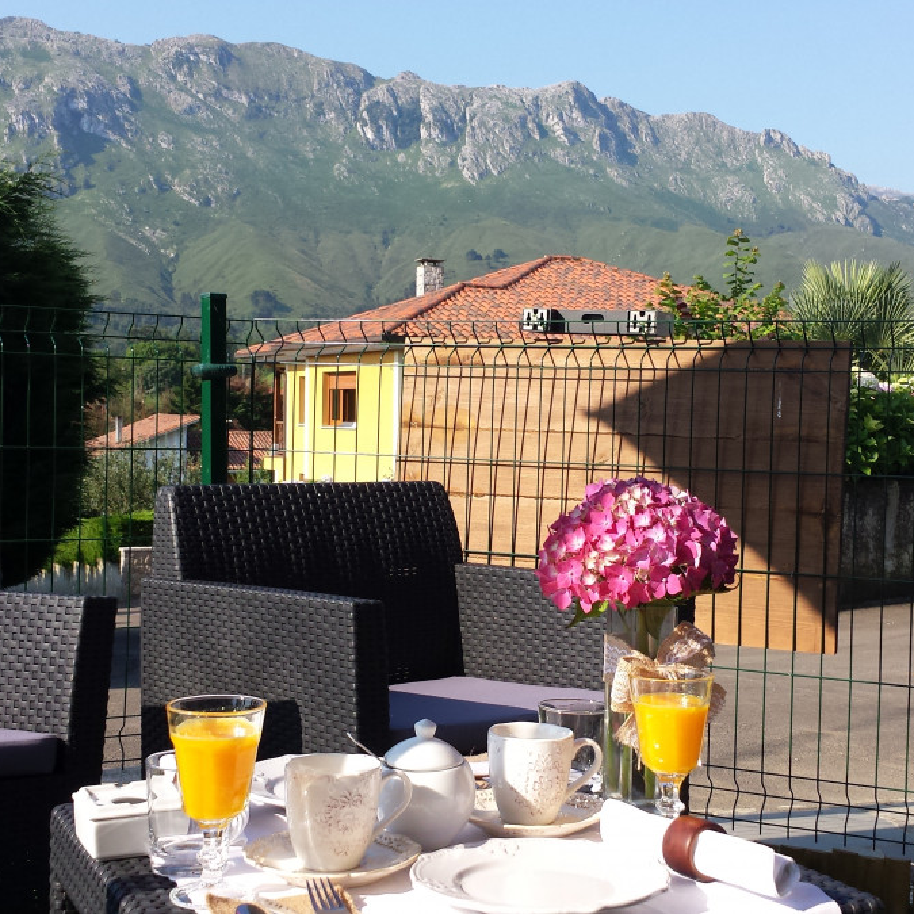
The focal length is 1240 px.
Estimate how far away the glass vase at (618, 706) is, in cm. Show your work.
Edges: (646, 604), (633, 804)
Real size ≈ 27.6 cm
Size in pixels = √((646 - 633)² + (804 - 604)²) = 200 px
Depth = focal length × real size / size in pixels = 1240 × 27.6 / 200 = 171.1 cm
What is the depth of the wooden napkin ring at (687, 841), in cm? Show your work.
Edges: (698, 816), (684, 876)
Real size ≈ 6.9 cm
Size in pixels = √((698 - 684)² + (876 - 816)²) = 62 px
Depth = focal length × real size / size in pixels = 1240 × 6.9 / 62 = 138.0 cm
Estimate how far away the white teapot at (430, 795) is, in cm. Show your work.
Edges: (429, 719), (429, 851)
Real size ≈ 15.7 cm
Size in pixels = 851 - 719 = 132 px
Depth = focal length × real size / size in pixels = 1240 × 15.7 / 132 = 147.5 cm
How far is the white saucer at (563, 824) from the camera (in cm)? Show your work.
Edges: (472, 811), (599, 817)
Real size ≈ 16.5 cm
Size in pixels = √((599 - 472)² + (817 - 811)²) = 127 px
Depth = focal length × real size / size in pixels = 1240 × 16.5 / 127 = 161.1 cm
